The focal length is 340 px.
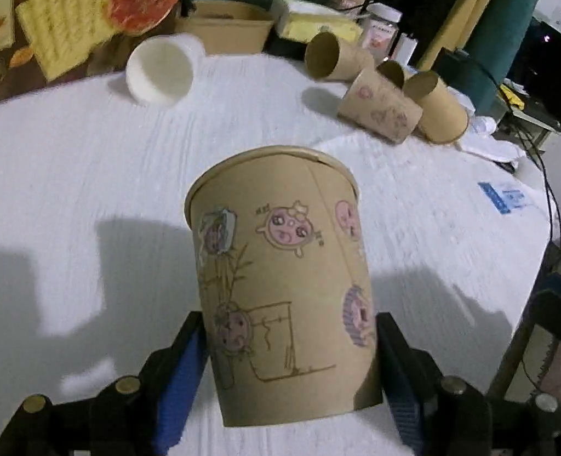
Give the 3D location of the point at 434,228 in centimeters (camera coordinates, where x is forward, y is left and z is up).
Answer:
(29.6, -14.6, 0.0)

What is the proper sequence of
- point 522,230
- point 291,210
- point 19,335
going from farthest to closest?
point 522,230, point 19,335, point 291,210

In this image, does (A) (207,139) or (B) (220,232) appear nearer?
(B) (220,232)

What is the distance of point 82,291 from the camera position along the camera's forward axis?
171mm

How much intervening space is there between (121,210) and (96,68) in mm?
223

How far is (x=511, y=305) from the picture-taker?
25.9cm

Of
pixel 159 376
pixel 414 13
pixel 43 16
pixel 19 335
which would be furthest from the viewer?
pixel 414 13

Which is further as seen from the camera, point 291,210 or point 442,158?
point 442,158

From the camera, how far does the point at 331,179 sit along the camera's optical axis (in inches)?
4.45

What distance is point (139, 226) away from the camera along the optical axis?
213 mm

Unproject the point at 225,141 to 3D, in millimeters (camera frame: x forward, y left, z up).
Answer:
(297, 50, 78)

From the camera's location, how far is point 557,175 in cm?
149.4

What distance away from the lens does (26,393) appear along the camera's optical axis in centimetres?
12.2

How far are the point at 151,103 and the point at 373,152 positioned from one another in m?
0.240

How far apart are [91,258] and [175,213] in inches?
2.68

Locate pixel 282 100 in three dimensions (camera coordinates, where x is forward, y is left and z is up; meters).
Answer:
(0.376, -0.002, 0.150)

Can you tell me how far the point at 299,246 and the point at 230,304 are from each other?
26 mm

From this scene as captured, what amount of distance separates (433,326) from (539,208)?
0.355 meters

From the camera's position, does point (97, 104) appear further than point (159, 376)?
Yes

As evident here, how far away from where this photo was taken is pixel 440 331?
221mm

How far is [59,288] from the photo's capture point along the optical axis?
0.549 ft

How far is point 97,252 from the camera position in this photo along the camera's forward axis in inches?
7.51

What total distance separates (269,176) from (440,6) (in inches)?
42.24
